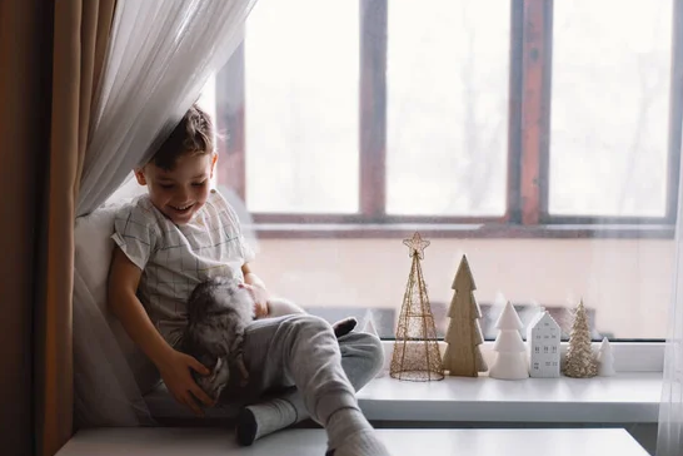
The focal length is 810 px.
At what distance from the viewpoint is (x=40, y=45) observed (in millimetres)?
1509

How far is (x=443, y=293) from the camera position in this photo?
1.97 m

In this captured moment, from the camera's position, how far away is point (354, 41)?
193 cm

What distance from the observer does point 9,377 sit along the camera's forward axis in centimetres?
151

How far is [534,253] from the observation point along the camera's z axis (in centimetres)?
195

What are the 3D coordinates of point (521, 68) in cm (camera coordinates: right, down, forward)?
(43, -38, 192)

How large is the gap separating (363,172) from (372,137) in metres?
0.09

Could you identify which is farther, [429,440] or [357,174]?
[357,174]

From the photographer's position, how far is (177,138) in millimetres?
1557

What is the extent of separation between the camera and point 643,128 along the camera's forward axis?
6.32ft

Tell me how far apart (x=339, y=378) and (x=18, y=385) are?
62 centimetres

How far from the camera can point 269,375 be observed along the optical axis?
5.04 ft

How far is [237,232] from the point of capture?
176 centimetres

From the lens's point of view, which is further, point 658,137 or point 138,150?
point 658,137

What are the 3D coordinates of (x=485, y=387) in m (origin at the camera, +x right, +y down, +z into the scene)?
(0.32, 0.35, 1.77)

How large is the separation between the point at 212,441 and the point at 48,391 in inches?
12.3

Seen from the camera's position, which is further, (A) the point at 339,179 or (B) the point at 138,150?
(A) the point at 339,179

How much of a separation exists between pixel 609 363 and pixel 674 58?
73 cm

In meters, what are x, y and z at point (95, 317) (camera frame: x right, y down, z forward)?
(-0.47, 0.17, 1.54)

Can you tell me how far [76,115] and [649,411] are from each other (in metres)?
1.27

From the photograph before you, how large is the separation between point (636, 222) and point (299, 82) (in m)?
0.88
